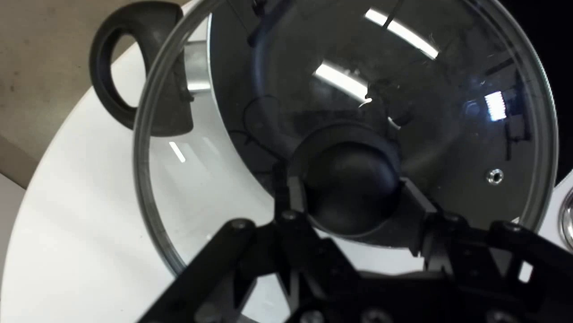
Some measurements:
Input: Guess how far the surface at column 453, row 161 is from the lens. I need it in mm. No need to be exact. Leave out the unit.
Output: 218
Input: Guess how far the surface at column 141, row 72 is from the lens. I need it in mm. No need to be exact. Leave out the unit.
Output: 316
Input: Guess how far the surface at column 269, row 237 is from the lens. I need it in mm. No need to be exact. Leave out the unit.
Output: 121
Input: Guess how far the surface at column 64, row 99 is from the lens. I need it in mm. No need to be exact. Leave out the unit.
Output: 1038
Input: Guess how far the surface at column 52, row 135 is from the lens. I need it in mm. No need to be exact. Leave out the unit.
Output: 1059
Input: Guess how far the surface at column 122, row 23 is from the lens. I need it in mm. No need to be exact. Leave out the unit.
Output: 209
Input: Work out how far the surface at column 122, row 23 is from the surface at column 86, row 115. I need it in mm. No need to be exact. Leave out the unit.
Output: 157
Input: Estimate the camera's range to the surface at column 86, row 115. I need it in mm. No need to be exact. Leave out the unit.
Output: 327
